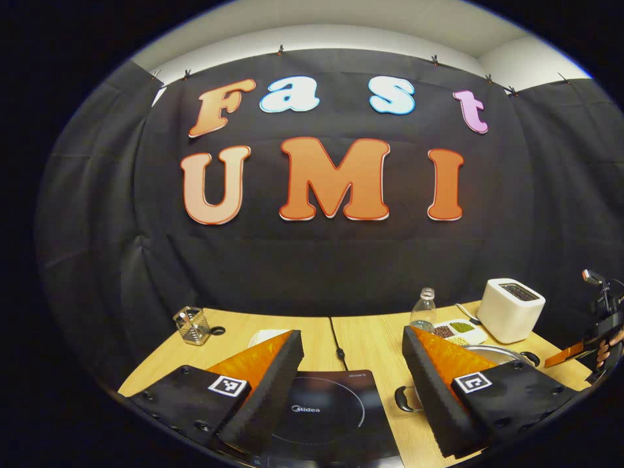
Q1. How far off is the point at (308, 323) from whoever took this picture, in cm? Number only.
A1. 66.1

Q2. how far apart the point at (297, 276) and the point at (471, 231)
Answer in cm. Number only.
A2. 66.7

Q3. Can you estimate how far the point at (442, 242) is from the point at (398, 225), in cm? Number only.
A3. 18.3

Q4. Give me the range from the camera to the point at (336, 306). Answer in cm. Number only.
A4. 72.3

Q5. Tell me the distance from the viewpoint to the point at (442, 242). Answer in cm. Number only.
A5. 63.4

